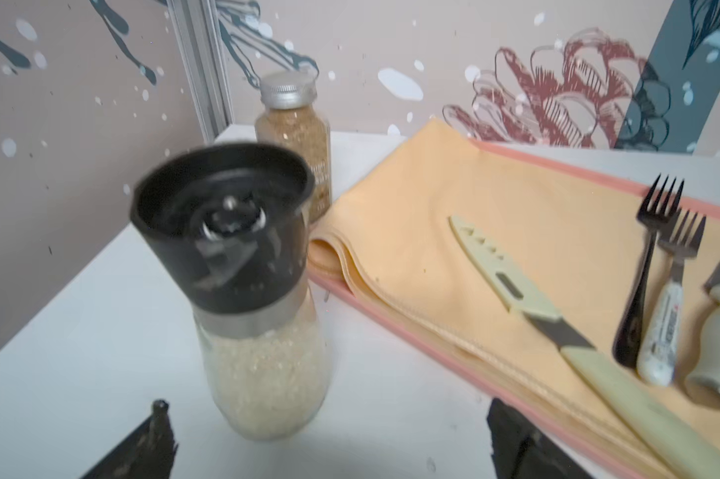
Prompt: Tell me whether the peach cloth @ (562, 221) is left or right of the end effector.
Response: right

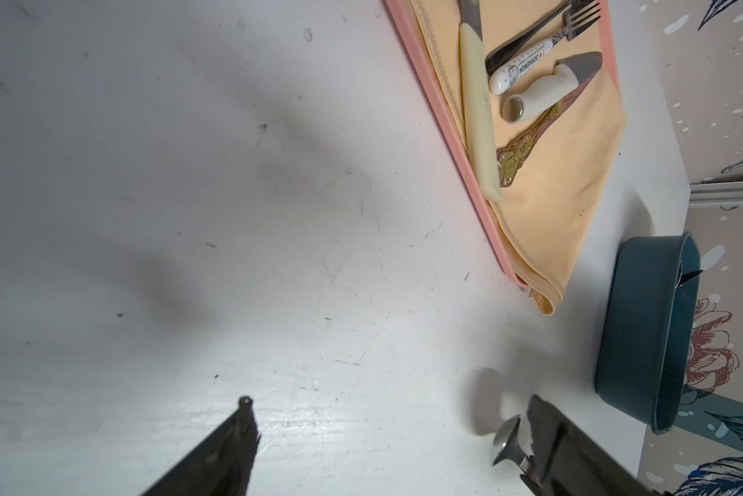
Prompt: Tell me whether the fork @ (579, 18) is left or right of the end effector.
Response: right

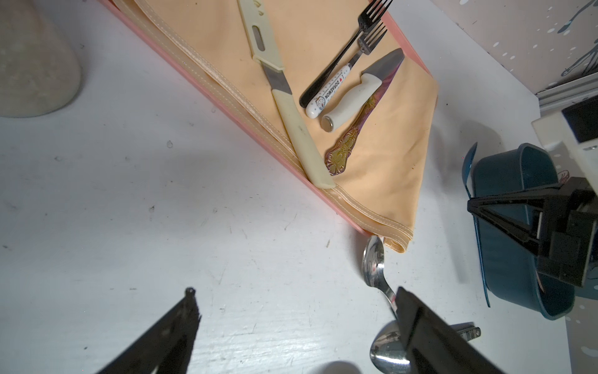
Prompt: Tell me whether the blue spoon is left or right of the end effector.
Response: right

